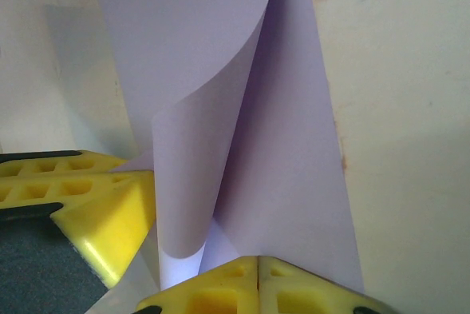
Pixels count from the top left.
pre-approach gripper alignment for the sheet at (271,168): 3 millimeters to the right, 33 millimeters up
